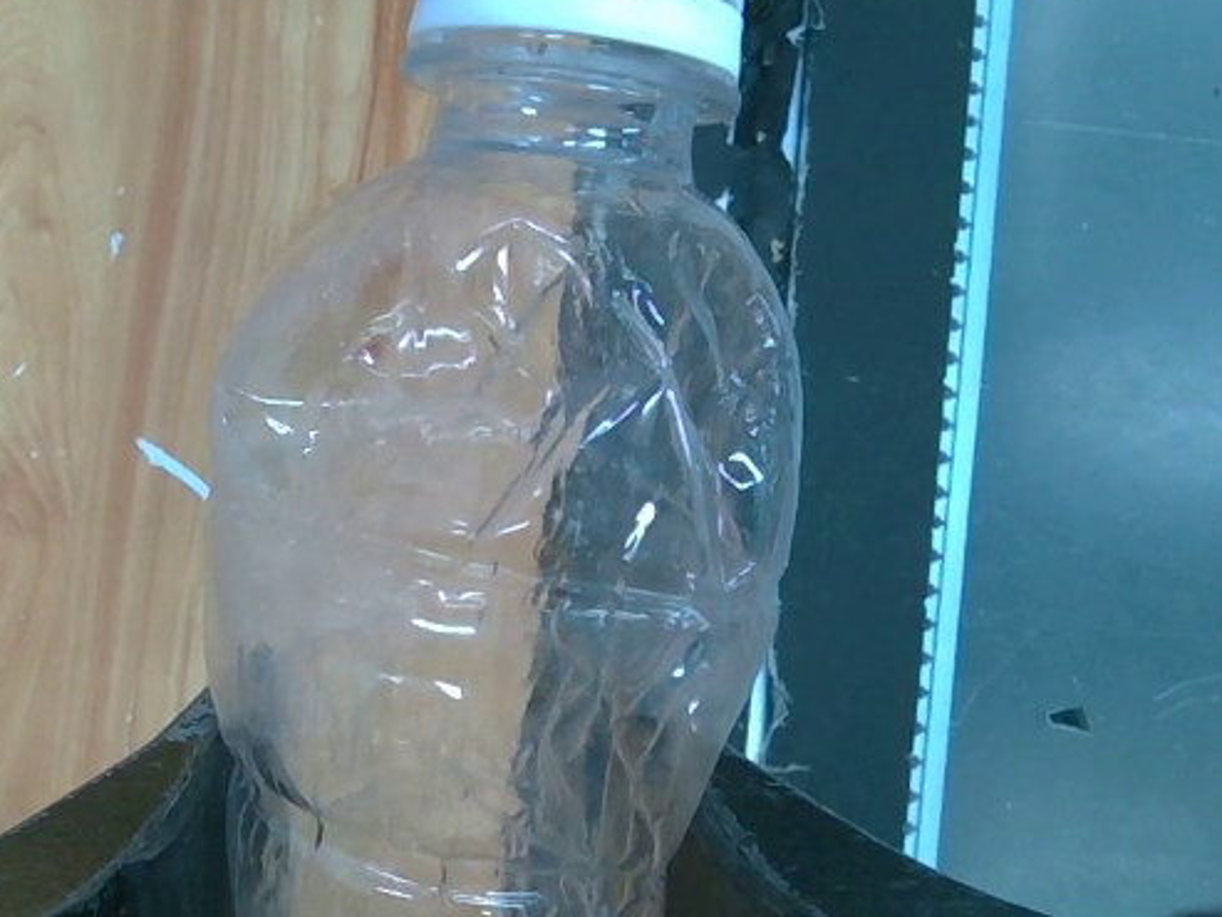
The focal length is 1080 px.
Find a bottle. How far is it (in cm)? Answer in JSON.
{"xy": [506, 397], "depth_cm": 8.7}
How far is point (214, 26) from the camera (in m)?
0.32
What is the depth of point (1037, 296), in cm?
34.5
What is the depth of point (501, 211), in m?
0.09
